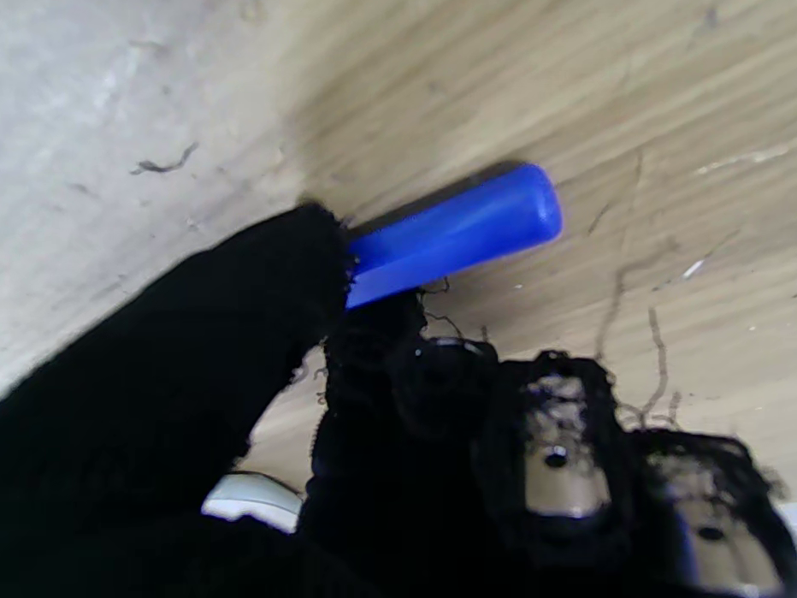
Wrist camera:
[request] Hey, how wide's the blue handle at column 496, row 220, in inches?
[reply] 0.6 in
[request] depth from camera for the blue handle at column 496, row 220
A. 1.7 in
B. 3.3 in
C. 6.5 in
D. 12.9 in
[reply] B
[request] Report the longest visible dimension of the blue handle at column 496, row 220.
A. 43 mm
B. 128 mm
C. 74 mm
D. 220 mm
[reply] A
